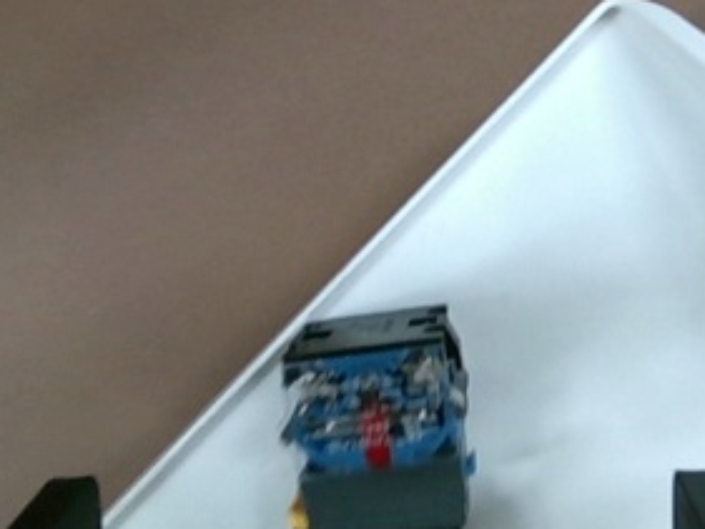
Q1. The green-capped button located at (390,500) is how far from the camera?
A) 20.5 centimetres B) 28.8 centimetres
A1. A)

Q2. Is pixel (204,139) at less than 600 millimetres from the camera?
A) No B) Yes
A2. B)

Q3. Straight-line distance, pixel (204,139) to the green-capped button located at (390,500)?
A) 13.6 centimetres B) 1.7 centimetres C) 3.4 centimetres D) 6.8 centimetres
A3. A)

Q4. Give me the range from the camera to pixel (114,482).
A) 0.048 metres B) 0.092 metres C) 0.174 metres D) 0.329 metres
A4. D)

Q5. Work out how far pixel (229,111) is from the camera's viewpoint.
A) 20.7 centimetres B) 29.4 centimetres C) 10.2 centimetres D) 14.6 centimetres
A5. B)

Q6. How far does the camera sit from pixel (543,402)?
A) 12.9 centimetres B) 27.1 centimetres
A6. B)

